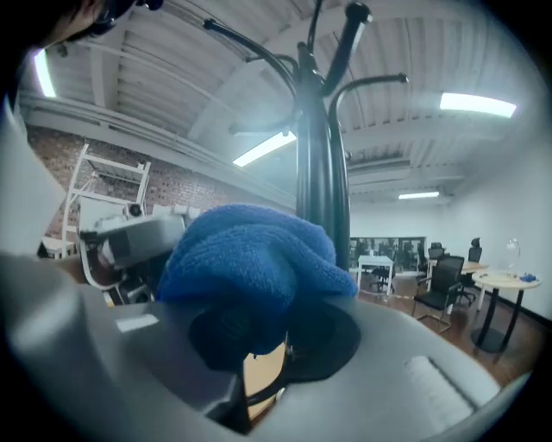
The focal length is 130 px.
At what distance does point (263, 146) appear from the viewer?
1.623 meters

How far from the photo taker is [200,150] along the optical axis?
1.940 meters

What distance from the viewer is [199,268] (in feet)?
0.200

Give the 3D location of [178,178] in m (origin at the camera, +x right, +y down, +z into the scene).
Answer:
(-1.862, -0.764, 2.010)

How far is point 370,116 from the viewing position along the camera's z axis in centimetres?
143.3

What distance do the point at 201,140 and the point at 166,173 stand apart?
90.9cm

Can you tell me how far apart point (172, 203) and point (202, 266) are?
105.25 inches

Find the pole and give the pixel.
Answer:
(324, 172)

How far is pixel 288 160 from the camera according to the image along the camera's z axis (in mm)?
2523

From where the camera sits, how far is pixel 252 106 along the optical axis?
4.965 ft

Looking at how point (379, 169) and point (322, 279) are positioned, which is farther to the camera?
point (379, 169)

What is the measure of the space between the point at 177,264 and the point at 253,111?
226.3 centimetres

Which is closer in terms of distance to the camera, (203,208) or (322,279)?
(322,279)

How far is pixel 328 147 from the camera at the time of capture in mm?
125

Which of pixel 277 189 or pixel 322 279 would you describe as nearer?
pixel 322 279

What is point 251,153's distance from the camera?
1785 mm

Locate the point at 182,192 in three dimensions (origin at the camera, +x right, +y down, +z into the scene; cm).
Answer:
(-179.7, -51.2, 209.1)

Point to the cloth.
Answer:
(251, 258)

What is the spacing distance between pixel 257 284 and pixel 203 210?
2812mm
